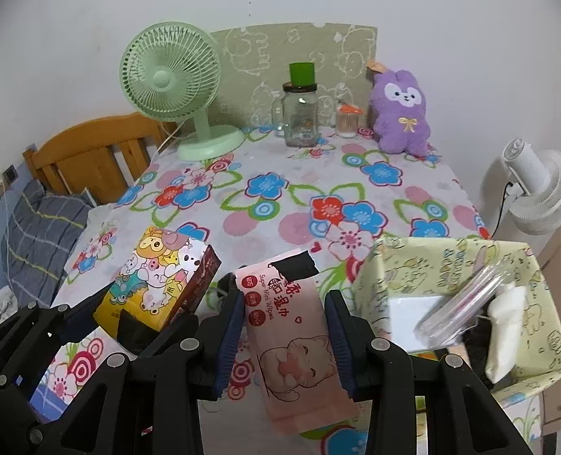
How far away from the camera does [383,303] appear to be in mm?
154

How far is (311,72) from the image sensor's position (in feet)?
1.405

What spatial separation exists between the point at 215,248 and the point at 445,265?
28.3 centimetres

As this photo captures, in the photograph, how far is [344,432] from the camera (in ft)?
0.538

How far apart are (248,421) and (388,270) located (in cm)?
19.4

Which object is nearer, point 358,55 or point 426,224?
point 426,224

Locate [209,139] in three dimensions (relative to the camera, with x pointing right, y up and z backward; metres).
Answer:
(-0.171, 0.212, -0.561)

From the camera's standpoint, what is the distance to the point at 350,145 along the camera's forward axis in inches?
20.73

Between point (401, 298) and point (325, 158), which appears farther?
point (325, 158)

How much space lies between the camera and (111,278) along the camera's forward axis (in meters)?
0.309

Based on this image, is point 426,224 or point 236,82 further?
point 236,82

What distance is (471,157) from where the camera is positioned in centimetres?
59.5

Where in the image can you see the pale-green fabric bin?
(547,321)

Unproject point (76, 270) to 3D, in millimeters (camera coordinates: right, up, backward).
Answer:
(-351, -72, -322)

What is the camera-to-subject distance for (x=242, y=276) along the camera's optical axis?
0.133 meters

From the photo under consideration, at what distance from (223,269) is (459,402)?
29.5 centimetres

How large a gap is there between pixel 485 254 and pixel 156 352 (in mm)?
274

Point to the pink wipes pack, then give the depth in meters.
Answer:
(293, 346), 0.105 meters

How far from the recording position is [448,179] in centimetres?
42.3
